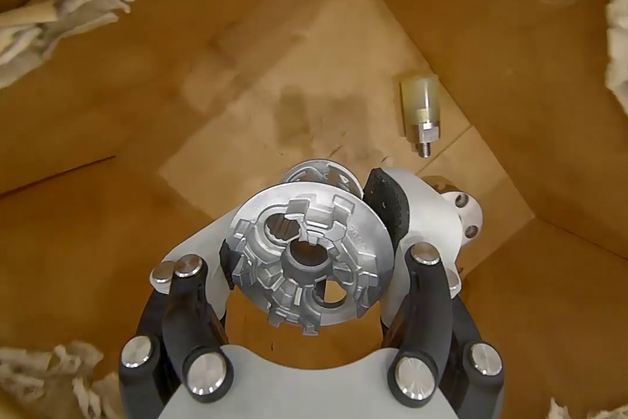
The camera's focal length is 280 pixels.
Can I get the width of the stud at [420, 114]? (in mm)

27

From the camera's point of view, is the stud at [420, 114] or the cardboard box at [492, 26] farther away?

stud

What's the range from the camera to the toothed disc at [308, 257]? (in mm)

100

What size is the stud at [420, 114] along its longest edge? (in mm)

63

